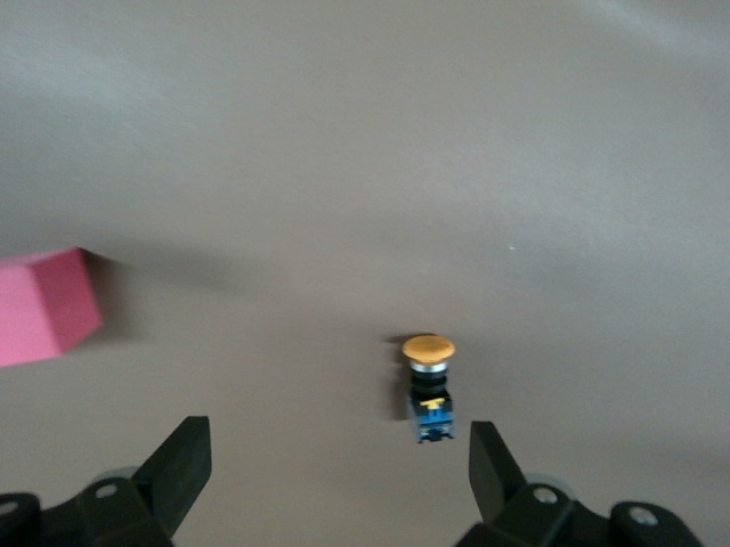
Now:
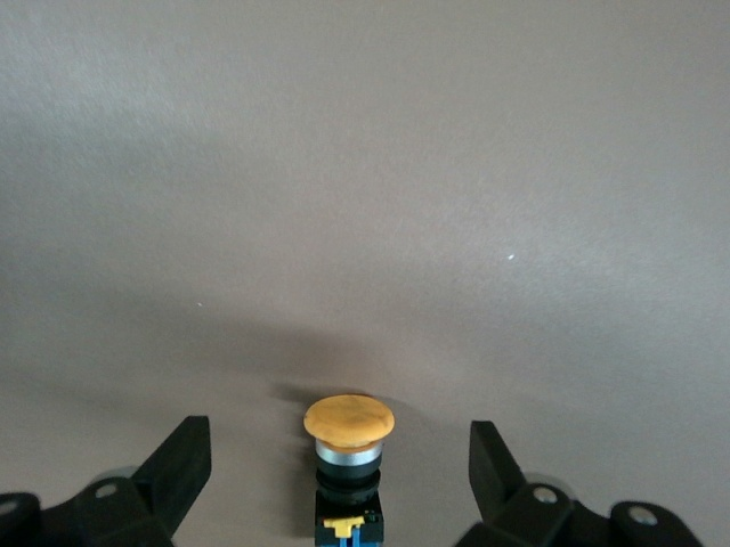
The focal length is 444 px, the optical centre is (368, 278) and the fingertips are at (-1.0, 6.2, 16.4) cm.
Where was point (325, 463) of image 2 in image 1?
[417, 372]
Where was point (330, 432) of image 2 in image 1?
[420, 354]
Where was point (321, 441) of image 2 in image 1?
[414, 360]
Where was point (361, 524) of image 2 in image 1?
[441, 402]
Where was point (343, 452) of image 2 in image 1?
[427, 365]
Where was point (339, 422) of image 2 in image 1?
[423, 349]
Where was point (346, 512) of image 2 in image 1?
[431, 397]
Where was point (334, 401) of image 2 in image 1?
[418, 340]
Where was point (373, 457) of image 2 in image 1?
[443, 368]
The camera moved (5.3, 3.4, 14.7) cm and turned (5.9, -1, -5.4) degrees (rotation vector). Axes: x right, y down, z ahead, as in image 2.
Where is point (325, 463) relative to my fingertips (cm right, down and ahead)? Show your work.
Match in image 1: (417, 372)
Lens distortion: small
Corrected for the turn = (417, 372) rotated by (-5.9, 1, 5.4) degrees = (415, 426)
Disparity in x = 415 - 325 = 90 px
Pixels from centre = 415 - 368 = 47 px
Depth = (focal length × move right - pixels from centre × move ahead) / disparity = (444 × 5.3 - 47 × 14.7) / 90 = (2353.2 - 690.9) / 90 = 1662.3 / 90 = 18.5 cm
Right of the camera = (x - centre x) × depth / focal length = (325 - 368) × 18.5 / 444 = -1.8 cm
Down from the camera = (y - centre y) × depth / focal length = (463 - 278) × 18.5 / 444 = 7.7 cm
From the fingertips = (right, down, depth) - fingertips = (-1.8, 7.7, 18.5) - (-1.0, 6.2, 16.4) = (-0.8, 1.5, 2.1) cm
Between the fingers? no
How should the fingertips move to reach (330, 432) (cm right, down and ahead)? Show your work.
Match in image 1: (420, 354)
Lens distortion: small
Corrected for the turn = (420, 354) rotated by (-5.9, 1, 5.4) degrees = (419, 407)
Disparity in x = 419 - 330 = 89 px
Pixels from centre = 419 - 368 = 51 px
Depth = (focal length × move right - pixels from centre × move ahead) / disparity = (444 × 5.3 - 51 × 14.7) / 89 = (2353.2 - 749.7) / 89 = 1603.5 / 89 = 18.0 cm
Right of the camera = (x - centre x) × depth / focal length = (330 - 368) × 18.0 / 444 = -1.5 cm
Down from the camera = (y - centre y) × depth / focal length = (432 - 278) × 18.0 / 444 = 6.2 cm
From the fingertips = (right, down, depth) - fingertips = (-1.5, 6.2, 18.0) - (-1.0, 6.2, 16.4) = (-0.5, 0.0, 1.6) cm
Between the fingers? no
